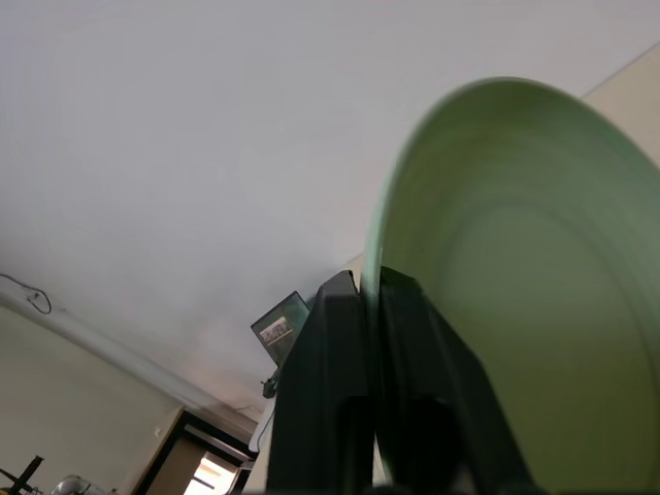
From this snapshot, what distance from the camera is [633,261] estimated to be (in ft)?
0.56

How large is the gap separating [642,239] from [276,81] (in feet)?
2.01

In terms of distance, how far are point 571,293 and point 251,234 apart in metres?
0.90

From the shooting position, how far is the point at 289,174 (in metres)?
0.82

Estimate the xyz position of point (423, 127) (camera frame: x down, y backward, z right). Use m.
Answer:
(-0.034, -0.115, 0.028)

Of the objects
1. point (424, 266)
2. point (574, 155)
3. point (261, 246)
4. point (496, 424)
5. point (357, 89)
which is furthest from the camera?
point (261, 246)

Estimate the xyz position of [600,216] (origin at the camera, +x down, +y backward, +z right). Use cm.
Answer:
(-1.3, -16.8, 11.5)

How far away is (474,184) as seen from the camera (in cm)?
14.3

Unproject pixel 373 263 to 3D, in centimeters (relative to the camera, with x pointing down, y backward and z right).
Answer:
(0.3, -8.6, 1.0)

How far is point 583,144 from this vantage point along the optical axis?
163 millimetres

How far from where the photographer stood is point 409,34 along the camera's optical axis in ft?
1.78

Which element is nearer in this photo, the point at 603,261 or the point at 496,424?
the point at 496,424

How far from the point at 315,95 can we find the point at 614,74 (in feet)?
1.34

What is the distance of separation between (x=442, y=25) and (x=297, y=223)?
50.7 centimetres

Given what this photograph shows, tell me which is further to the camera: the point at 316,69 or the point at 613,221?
the point at 316,69

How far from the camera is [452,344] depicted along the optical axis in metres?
0.07

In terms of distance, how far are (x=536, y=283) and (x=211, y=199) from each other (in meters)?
0.89

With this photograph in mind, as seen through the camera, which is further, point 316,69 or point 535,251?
point 316,69

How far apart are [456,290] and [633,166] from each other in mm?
101

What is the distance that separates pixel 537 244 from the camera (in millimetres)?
155

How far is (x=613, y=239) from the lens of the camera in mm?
169

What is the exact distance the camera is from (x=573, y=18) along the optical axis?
1.479 ft

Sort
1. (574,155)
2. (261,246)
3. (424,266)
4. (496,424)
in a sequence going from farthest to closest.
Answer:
(261,246), (574,155), (424,266), (496,424)
